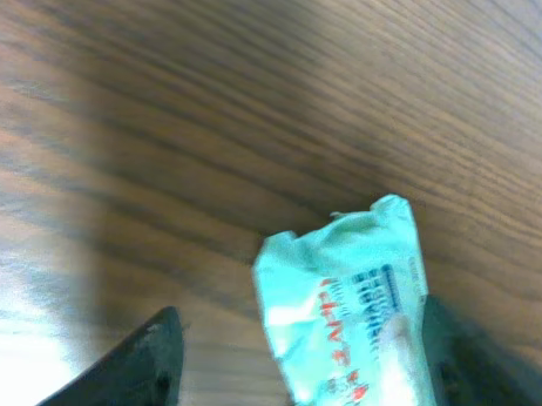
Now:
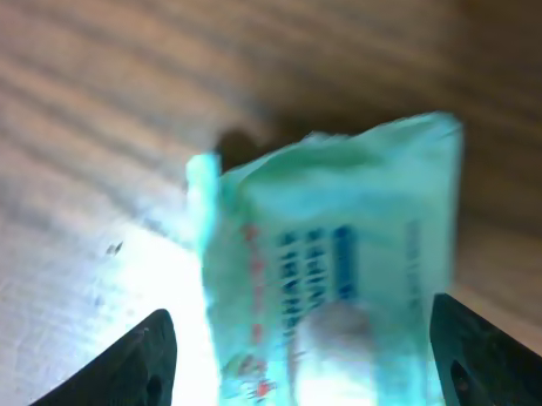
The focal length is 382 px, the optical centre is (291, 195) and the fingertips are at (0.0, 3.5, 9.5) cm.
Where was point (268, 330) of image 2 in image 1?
[354, 347]
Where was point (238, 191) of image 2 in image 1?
[318, 251]
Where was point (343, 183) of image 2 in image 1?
[371, 239]
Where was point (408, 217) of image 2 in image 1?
[408, 255]
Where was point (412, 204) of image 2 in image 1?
[407, 247]
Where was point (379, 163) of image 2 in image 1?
[380, 226]
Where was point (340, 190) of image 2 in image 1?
[372, 244]
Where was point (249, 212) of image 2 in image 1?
[328, 265]
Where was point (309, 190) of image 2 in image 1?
[357, 246]
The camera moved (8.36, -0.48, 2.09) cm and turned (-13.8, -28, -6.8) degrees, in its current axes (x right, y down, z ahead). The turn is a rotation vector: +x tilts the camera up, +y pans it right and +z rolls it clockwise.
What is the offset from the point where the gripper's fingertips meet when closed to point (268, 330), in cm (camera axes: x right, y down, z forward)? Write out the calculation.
Match in image 1: (354, 347)
Lens distortion: small
With the camera's turn undone = (354, 347) rotated by (13.8, 28, 6.8) degrees = (551, 287)
Disparity in x = 551 − 268 = 283 px
Pixels from centre = 551 − 291 = 260 px
Depth = (focal length × move right − pixels from centre × move ahead) ÷ disparity = (382 × 8.36 − 260 × 2.09) ÷ 283 = (3193.52 − 543.4) ÷ 283 = 2650.12 ÷ 283 = 9.4 cm
Right of the camera = (x − centre x) × depth ÷ focal length = (268 − 291) × 9.4 ÷ 382 = -0.6 cm
Down from the camera = (y − centre y) × depth ÷ focal length = (330 − 195) × 9.4 ÷ 382 = 3.3 cm
Offset = (right, down, depth) − fingertips = (-0.6, 3.3, 9.4) − (0.0, 3.5, 9.5) = (-0.6, -0.2, -0.1) cm
Between the fingers? yes
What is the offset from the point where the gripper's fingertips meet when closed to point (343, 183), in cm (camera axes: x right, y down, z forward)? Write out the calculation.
Match in image 1: (371, 239)
Lens distortion: small
With the camera's turn undone = (371, 239) rotated by (13.8, 28, 6.8) degrees = (607, 169)
Disparity in x = 607 − 343 = 264 px
Pixels from centre = 607 − 291 = 316 px
Depth = (focal length × move right − pixels from centre × move ahead) ÷ disparity = (382 × 8.36 − 316 × 2.09) ÷ 264 = (3193.52 − 660.44) ÷ 264 = 2533.08 ÷ 264 = 9.6 cm
Right of the camera = (x − centre x) × depth ÷ focal length = (343 − 291) × 9.6 ÷ 382 = 1.3 cm
Down from the camera = (y − centre y) × depth ÷ focal length = (183 − 195) × 9.6 ÷ 382 = -0.3 cm
Offset = (right, down, depth) − fingertips = (1.3, -0.3, 9.6) − (0.0, 3.5, 9.5) = (1.3, -3.8, 0.1) cm
Between the fingers? no
